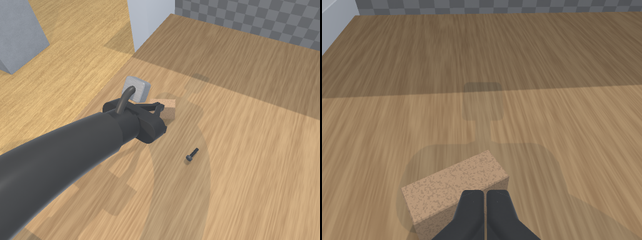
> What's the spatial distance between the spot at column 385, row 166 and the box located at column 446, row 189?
About 0.097m.
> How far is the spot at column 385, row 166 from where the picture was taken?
Depth: 0.218m.
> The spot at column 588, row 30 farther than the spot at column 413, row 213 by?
That's about 0.329m.
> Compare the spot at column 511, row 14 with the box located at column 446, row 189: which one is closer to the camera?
Going with the box located at column 446, row 189.
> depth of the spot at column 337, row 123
Maybe 0.259m.
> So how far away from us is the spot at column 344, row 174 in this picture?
Looks like 0.212m.
